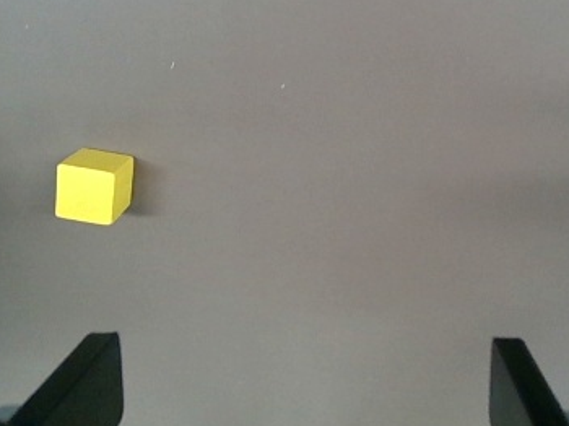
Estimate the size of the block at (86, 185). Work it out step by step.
Real size ≈ 6.1 cm
Edge pixels: (57, 182), (130, 190)
Size in pixels = √((130 - 57)² + (190 - 182)²) = 73 px
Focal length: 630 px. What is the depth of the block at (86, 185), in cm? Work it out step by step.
Distance = focal length × real size / size in pixels = 630 × 6.1 / 73 = 52.6 cm
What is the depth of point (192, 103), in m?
0.56
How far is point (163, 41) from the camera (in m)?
0.55
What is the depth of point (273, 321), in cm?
62.1
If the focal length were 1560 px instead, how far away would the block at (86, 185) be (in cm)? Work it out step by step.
Distance = focal length × real size / size in pixels = 1560 × 6.1 / 73 = 130.4 cm
